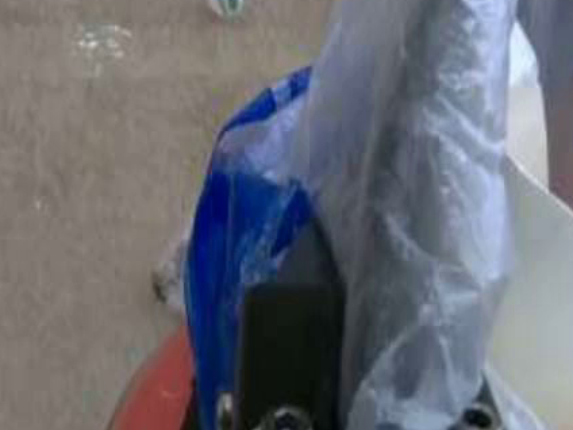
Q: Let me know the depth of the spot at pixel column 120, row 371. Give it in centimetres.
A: 49.1 centimetres
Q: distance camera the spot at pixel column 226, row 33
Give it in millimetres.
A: 657 millimetres
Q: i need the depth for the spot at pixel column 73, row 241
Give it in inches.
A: 20.2 inches
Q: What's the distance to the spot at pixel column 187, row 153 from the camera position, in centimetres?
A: 58.7 centimetres
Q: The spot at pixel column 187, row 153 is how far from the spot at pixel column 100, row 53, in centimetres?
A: 10.1 centimetres
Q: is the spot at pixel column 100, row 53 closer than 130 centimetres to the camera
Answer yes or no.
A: yes
